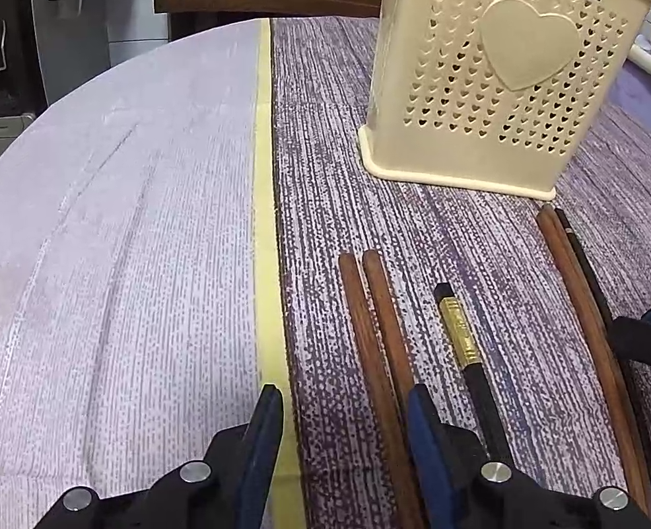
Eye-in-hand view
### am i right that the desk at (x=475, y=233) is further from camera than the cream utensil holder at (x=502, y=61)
yes

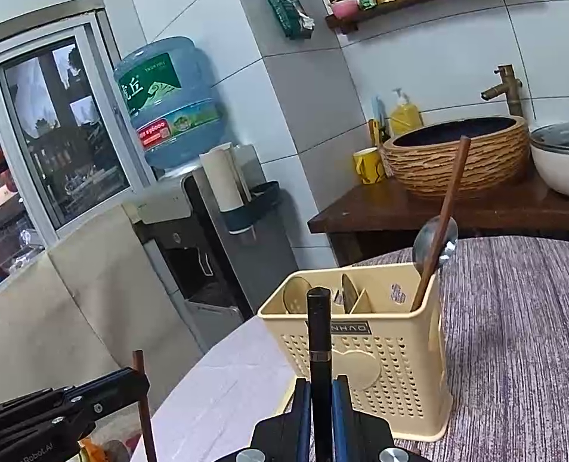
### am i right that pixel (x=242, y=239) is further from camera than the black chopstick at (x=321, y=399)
yes

